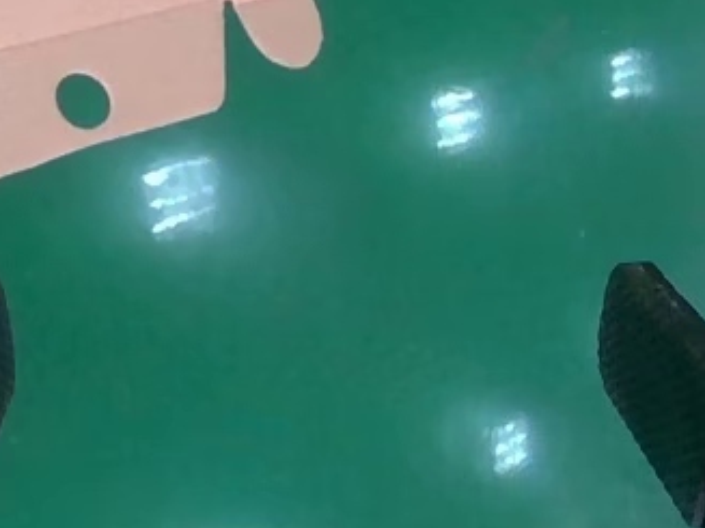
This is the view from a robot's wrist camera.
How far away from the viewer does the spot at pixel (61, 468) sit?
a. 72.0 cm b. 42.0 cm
b

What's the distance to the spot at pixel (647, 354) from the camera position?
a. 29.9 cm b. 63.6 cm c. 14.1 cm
c

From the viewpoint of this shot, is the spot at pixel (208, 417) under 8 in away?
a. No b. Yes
a

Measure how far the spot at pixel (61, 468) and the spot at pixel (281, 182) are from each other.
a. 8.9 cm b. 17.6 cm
b

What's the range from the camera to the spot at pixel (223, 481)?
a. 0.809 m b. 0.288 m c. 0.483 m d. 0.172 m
c

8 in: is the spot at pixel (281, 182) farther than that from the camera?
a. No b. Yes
b

